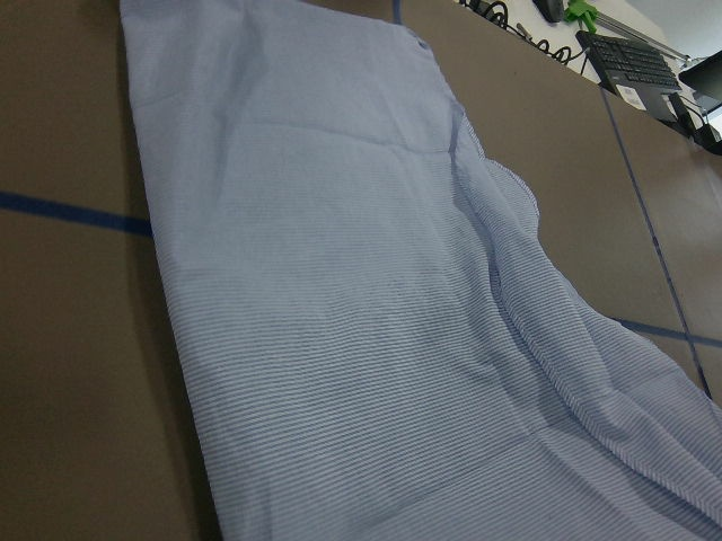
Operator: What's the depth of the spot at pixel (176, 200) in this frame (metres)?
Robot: 0.310 metres from the camera.
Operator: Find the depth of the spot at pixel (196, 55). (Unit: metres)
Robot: Roughly 0.367 metres from the viewpoint.
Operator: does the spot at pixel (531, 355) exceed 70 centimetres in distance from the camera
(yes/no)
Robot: No
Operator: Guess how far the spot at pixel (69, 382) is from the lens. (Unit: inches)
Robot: The spot at pixel (69, 382) sits about 9.6 inches away.
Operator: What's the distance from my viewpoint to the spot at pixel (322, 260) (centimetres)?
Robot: About 34.8 centimetres from the camera.
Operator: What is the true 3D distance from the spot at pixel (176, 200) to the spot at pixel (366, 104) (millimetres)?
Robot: Just about 208 millimetres.
